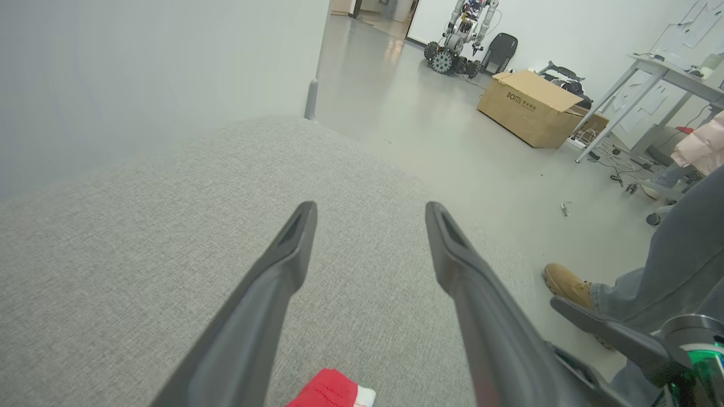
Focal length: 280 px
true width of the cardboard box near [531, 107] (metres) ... 0.434
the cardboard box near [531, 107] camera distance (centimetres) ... 184.2
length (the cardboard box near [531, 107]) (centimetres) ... 66.6
